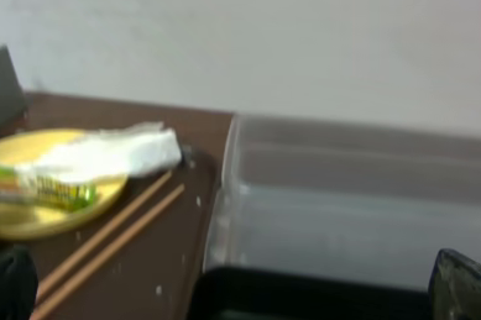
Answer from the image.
Operator: Sideways adjustment for the yellow plate located at (6, 221)? Give it in m. Tell me briefly.
Robot: About 0.21 meters left, I think.
Operator: Guess how far the yellow plate located at (6, 221) is from the lens. Give it in m. Tell me briefly.
Robot: 0.38 meters.
